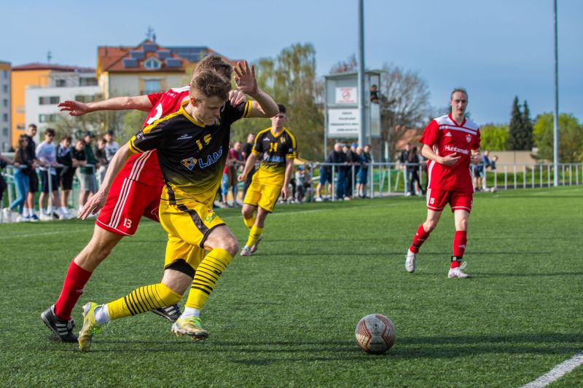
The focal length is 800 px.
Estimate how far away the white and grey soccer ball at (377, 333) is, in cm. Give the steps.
Opposite edges: (354, 333), (395, 333)
Actual size ≈ 26.1 cm
Size in the image = 395 - 354 = 41 px
Depth = focal length * actual size / size in the image = 800 * 26.1 / 41 = 509.3 cm
